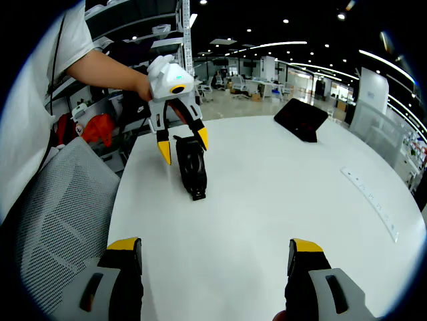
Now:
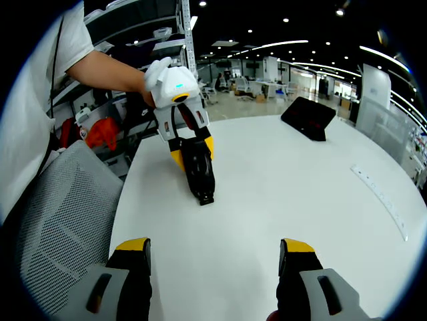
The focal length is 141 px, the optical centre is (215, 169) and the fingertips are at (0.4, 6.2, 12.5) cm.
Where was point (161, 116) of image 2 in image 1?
[155, 109]
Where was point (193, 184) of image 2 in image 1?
[186, 180]
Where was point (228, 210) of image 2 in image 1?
[219, 207]
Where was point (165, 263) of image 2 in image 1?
[159, 258]
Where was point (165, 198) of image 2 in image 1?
[159, 195]
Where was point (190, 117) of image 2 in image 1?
[184, 112]
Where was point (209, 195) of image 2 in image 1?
[201, 191]
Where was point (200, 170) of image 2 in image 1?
[193, 167]
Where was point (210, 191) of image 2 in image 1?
[202, 187]
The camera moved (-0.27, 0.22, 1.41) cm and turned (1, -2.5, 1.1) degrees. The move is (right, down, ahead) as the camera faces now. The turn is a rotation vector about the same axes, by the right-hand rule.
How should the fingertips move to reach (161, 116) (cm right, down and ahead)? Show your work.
Match in image 1: (155, 109)
Lens distortion: too large to triangulate
Depth ≈ 23.4 cm
Right of the camera ≈ -9.8 cm
Down from the camera ≈ -9.7 cm
From the fingertips = (right, down, depth) − fingertips = (-9.8, -9.7, 23.4) − (0.4, 6.2, 12.5) = (-10.2, -15.9, 10.9) cm
Between the fingers? no
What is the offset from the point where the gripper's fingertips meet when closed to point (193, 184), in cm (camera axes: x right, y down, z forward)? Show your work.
Match in image 1: (186, 180)
Lens distortion: small
Without the rotation = (186, 180) rotated by (-1, 2.5, -1.1) degrees = (193, 183)
Disparity in y = 183 − 184 = -1 px, too small to triangulate
Depth ≈ 23.8 cm
Right of the camera = (x − centre x) × depth ÷ focal length = (193 − 215) × 23.8 ÷ 141 = -3.7 cm
Down from the camera = (y − centre y) × depth ÷ focal length = (184 − 169) × 23.8 ÷ 141 = 2.5 cm
From the fingertips = (right, down, depth) − fingertips = (-3.7, 2.5, 23.8) − (0.4, 6.2, 12.5) = (-4.1, -3.7, 11.3) cm
Between the fingers? no
